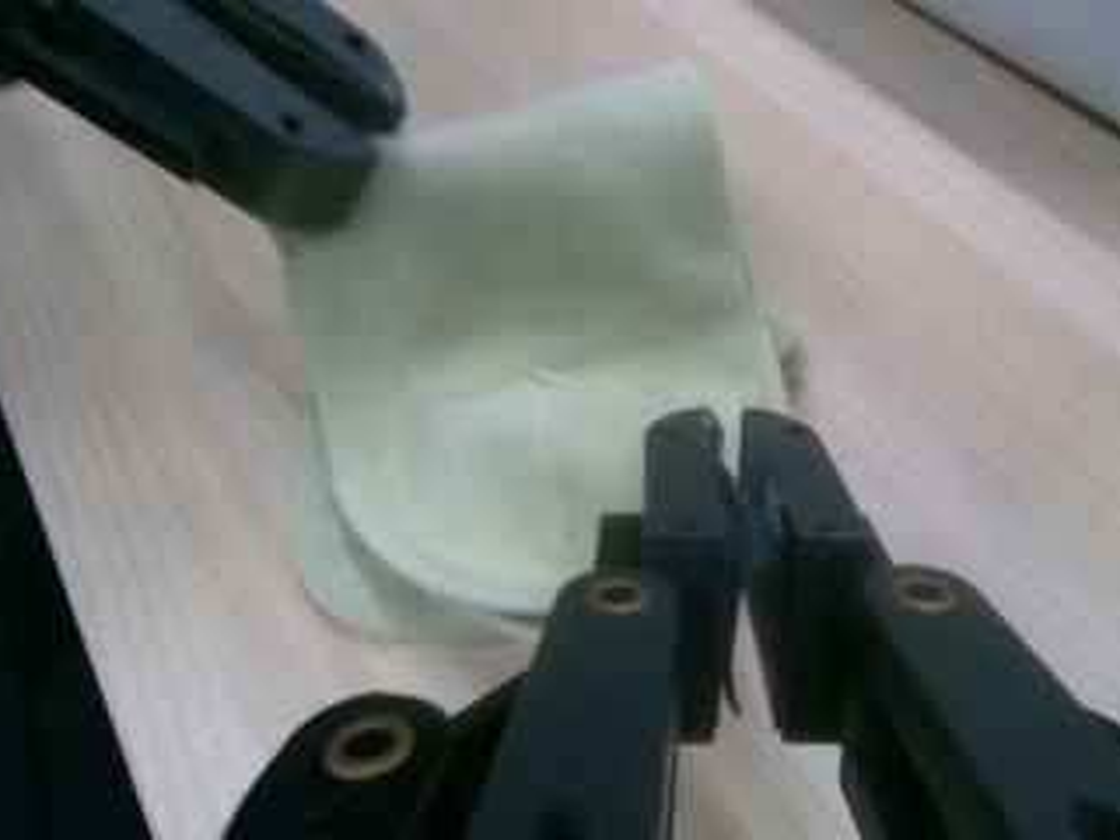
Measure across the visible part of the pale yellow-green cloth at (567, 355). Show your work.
Real span ≈ 8.2 cm
Edges: (317, 422), (757, 306)
Span in the image = √((757 - 317)² + (422 - 306)²) = 455 px
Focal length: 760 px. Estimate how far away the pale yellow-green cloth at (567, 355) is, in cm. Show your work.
Distance = focal length × real span / span in the image = 760 × 8.2 / 455 = 13.7 cm
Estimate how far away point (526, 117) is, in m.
0.129
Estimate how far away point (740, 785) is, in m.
0.120
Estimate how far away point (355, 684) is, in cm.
13.1
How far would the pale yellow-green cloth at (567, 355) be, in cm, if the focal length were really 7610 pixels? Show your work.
Distance = focal length × real span / span in the image = 7610 × 8.2 / 455 = 137.1 cm
